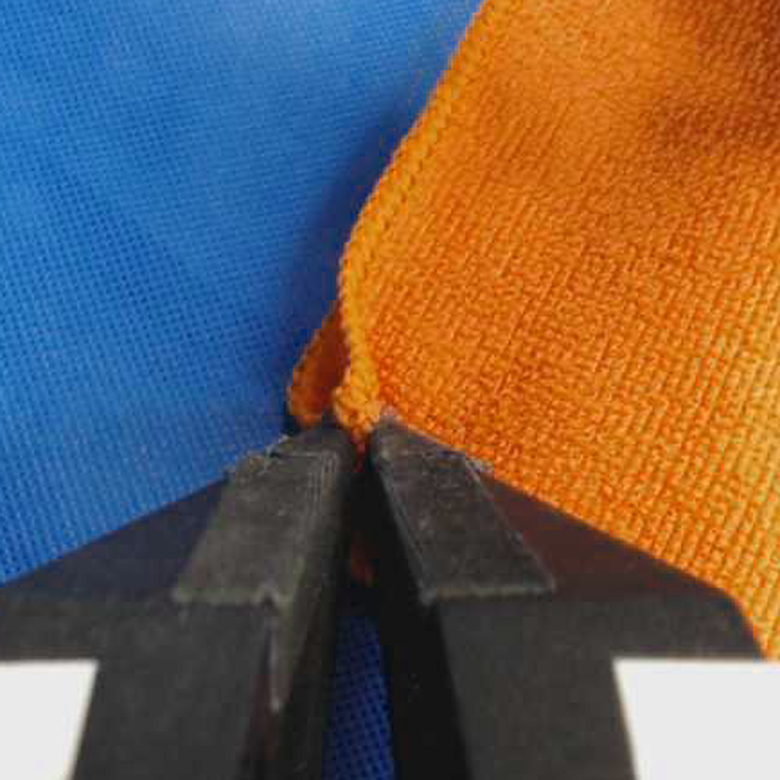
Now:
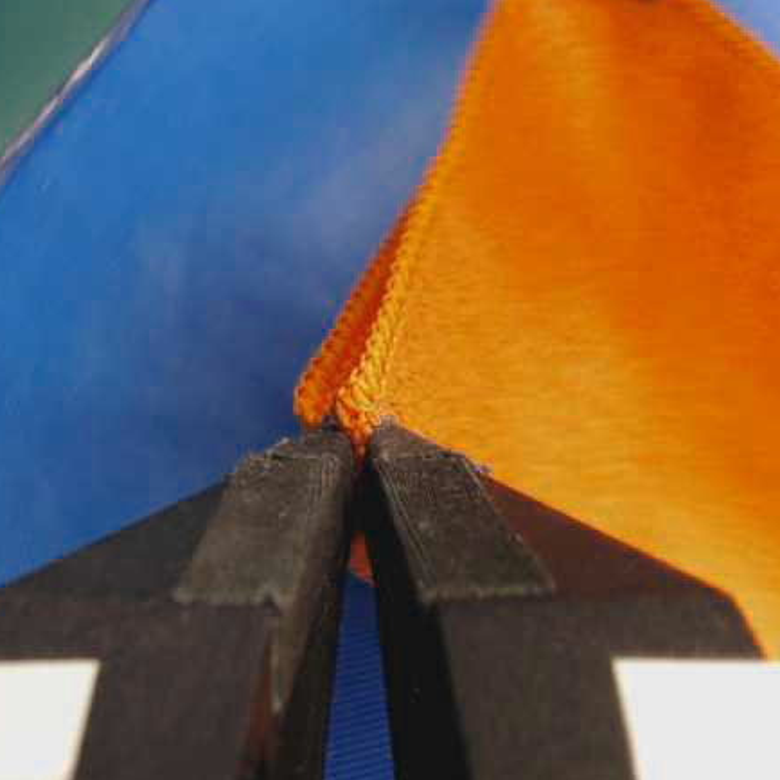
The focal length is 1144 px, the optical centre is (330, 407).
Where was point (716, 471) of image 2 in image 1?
[618, 261]
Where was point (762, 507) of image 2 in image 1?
[677, 306]
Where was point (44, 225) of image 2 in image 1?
out of view
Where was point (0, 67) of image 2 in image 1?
out of view
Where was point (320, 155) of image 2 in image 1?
out of view
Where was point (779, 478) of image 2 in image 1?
[699, 270]
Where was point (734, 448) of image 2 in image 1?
[642, 231]
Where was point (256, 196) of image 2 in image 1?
out of view
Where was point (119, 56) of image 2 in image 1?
out of view
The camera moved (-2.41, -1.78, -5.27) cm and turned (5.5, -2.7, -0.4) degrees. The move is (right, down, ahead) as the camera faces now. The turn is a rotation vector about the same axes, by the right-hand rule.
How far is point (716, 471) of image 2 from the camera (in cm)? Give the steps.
Match in image 1: (618, 261)
Lens distortion: small
Without the rotation = (618, 261) rotated by (-5.5, 2.7, 0.4) degrees = (674, 373)
Parallax in y = 373 - 471 = -98 px
Pixels from centre = 373 - 407 = -34 px
Depth = (focal length · move down - pixels from centre · move ahead) / parallax = (1144 · (-1.78) - (-34) · (-5.27)) / (-98) = (-2036.32 - 179.18) / (-98) = -2215.5 / (-98) = 22.6 cm
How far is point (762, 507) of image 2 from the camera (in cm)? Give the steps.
Match in image 1: (677, 306)
Lens distortion: small
Without the rotation = (677, 306) rotated by (-5.5, 2.7, 0.4) degrees = (736, 418)
Parallax in y = 418 - 507 = -89 px
Pixels from centre = 418 - 407 = 11 px
Depth = (focal length · move down - pixels from centre · move ahead) / parallax = (1144 · (-1.78) - 11 · (-5.27)) / (-89) = (-2036.32 - (-57.97)) / (-89) = -1978.35 / (-89) = 22.2 cm
